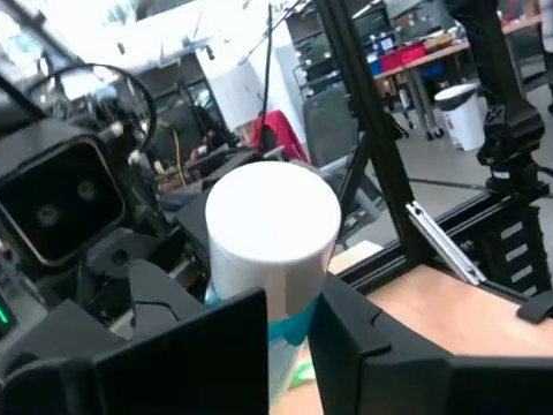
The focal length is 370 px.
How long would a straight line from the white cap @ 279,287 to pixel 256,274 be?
The white cap @ 279,287 and pixel 256,274 sit about 6 mm from each other.
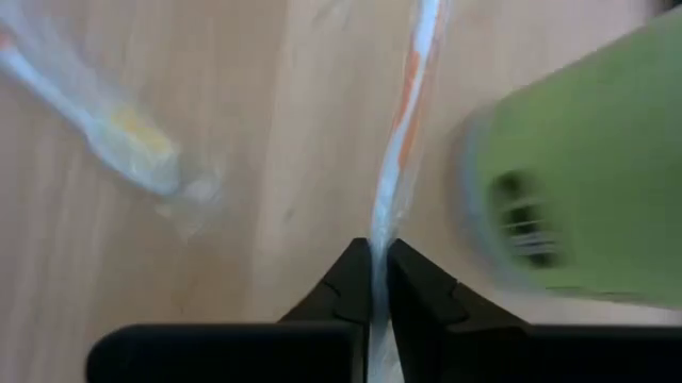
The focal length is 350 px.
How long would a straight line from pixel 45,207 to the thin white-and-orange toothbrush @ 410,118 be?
Pixel 45,207 and the thin white-and-orange toothbrush @ 410,118 sit about 142 mm from each other.
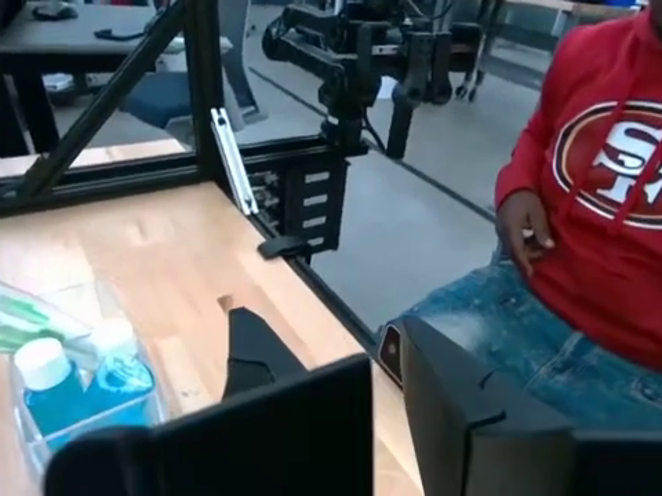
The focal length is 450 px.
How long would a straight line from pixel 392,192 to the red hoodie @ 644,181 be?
Pixel 392,192 and the red hoodie @ 644,181 sit about 2154 mm from each other.
